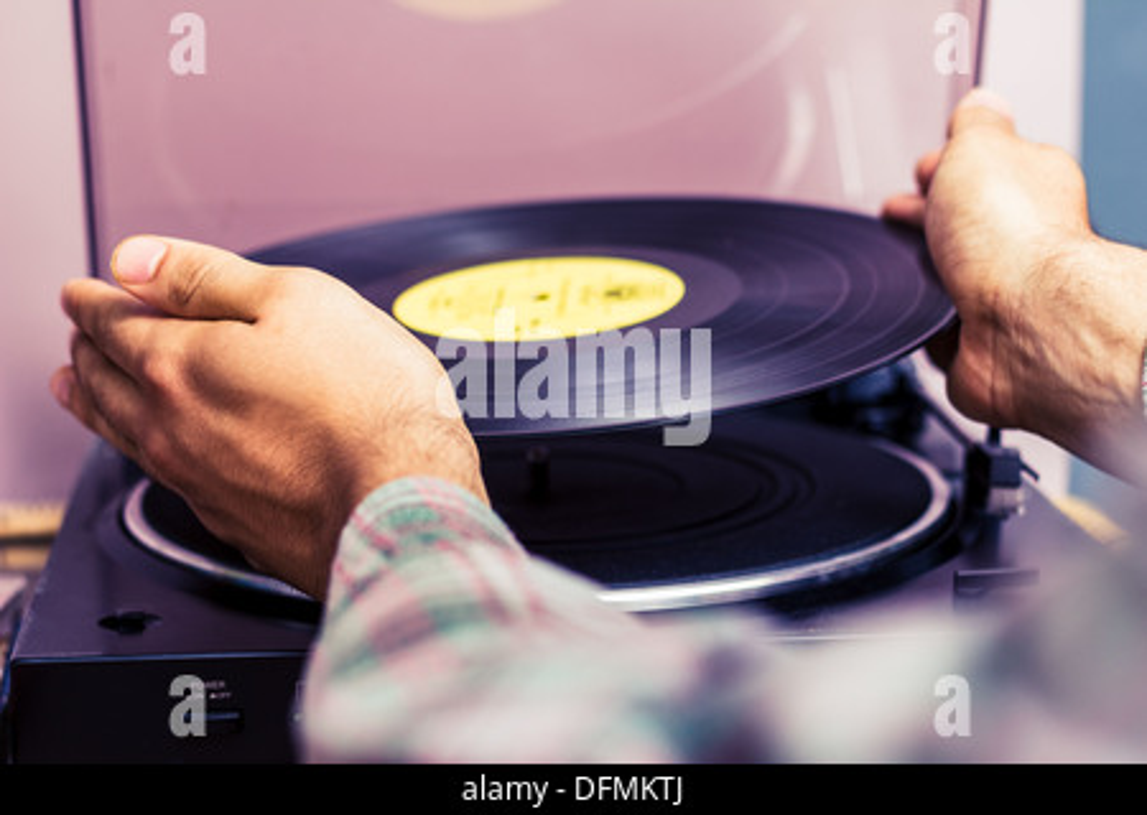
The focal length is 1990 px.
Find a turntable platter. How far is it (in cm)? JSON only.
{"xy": [661, 513], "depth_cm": 67.7}
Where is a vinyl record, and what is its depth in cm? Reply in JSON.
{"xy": [641, 301], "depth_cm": 71.9}
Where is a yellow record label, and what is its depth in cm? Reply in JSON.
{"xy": [539, 299], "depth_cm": 73.1}
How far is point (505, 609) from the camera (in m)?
0.49
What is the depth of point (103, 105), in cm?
80.8
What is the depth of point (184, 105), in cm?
81.7
